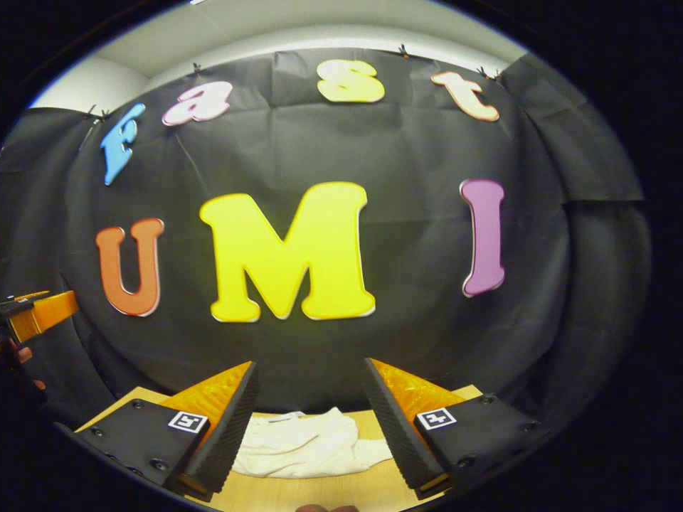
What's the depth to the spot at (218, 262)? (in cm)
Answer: 44.9 cm
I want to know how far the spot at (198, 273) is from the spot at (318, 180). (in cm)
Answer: 36.2 cm
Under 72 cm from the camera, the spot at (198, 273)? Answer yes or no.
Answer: Yes
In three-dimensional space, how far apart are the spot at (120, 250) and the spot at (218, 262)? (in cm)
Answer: 35.8 cm
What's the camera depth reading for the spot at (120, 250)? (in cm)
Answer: 42.1 cm
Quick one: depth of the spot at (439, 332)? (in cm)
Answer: 49.4 cm
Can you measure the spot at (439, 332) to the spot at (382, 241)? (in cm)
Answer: 28.9 cm
